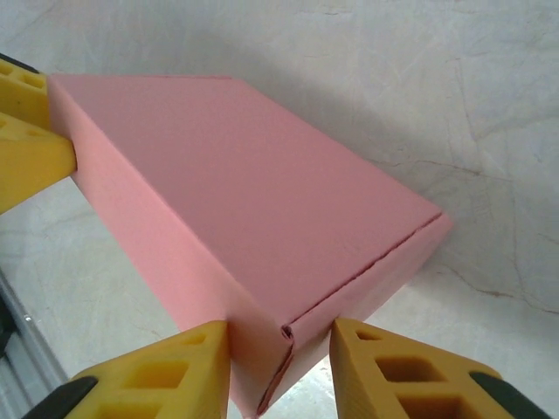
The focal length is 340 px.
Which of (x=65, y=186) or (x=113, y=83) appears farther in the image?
(x=65, y=186)

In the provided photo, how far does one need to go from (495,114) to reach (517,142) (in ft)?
0.05

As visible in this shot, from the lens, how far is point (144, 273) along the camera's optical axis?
0.13 meters

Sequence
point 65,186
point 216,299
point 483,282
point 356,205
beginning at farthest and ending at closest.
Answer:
1. point 65,186
2. point 483,282
3. point 356,205
4. point 216,299

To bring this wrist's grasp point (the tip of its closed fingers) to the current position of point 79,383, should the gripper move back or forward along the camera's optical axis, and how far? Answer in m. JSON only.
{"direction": "back", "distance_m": 0.031}

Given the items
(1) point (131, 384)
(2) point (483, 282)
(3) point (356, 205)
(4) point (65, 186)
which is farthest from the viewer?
(4) point (65, 186)

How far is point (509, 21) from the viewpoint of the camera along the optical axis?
0.518 ft

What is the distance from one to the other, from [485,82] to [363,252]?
117mm

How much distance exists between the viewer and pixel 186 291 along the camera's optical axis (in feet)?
0.34

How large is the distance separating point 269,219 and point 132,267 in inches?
7.62

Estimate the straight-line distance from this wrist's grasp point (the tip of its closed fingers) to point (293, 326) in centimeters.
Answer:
1.8

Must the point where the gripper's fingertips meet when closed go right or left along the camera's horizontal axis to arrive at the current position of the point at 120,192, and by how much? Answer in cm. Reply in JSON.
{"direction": "left", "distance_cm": 5.7}

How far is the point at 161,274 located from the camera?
116 mm

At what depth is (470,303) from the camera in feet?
0.50

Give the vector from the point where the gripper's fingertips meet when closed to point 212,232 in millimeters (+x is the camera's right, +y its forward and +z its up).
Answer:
(-19, 2, 29)

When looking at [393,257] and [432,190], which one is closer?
[393,257]

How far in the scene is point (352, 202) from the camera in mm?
125

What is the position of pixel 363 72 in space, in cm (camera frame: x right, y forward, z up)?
(4.9, 19.0, 7.7)

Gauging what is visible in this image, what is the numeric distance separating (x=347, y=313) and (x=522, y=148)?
0.12 metres

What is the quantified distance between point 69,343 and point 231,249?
0.27 meters

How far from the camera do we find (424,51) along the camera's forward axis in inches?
6.89

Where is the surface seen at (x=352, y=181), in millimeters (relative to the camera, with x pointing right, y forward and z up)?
(31, 137, 12)

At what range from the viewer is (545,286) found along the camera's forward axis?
0.457ft

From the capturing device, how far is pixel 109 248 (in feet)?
0.91

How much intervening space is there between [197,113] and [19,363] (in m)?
0.33

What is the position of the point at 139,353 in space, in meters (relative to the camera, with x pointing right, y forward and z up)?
(-0.029, 0.073, -0.030)

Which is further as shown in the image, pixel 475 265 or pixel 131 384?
pixel 475 265
